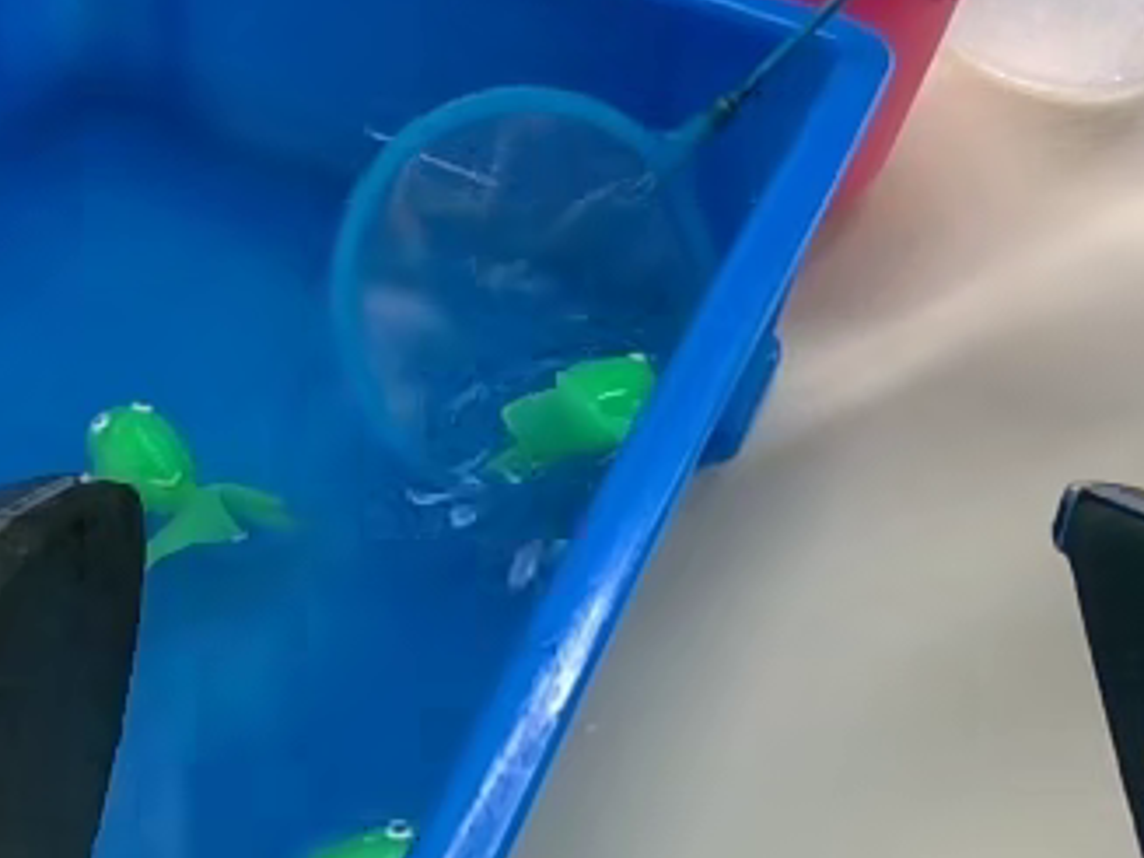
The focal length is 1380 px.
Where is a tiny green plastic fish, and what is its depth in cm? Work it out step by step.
Position in the image: (582, 400)
Opposite edges: (566, 368), (584, 454)
Size in the image = √((584 - 566)² + (454 - 368)²) = 88 px
Real size ≈ 1.6 cm
Depth = focal length · real size / size in the image = 1380 · 1.6 / 88 = 25.1 cm
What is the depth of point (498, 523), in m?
0.254
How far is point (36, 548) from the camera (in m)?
0.075
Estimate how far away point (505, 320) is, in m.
0.271
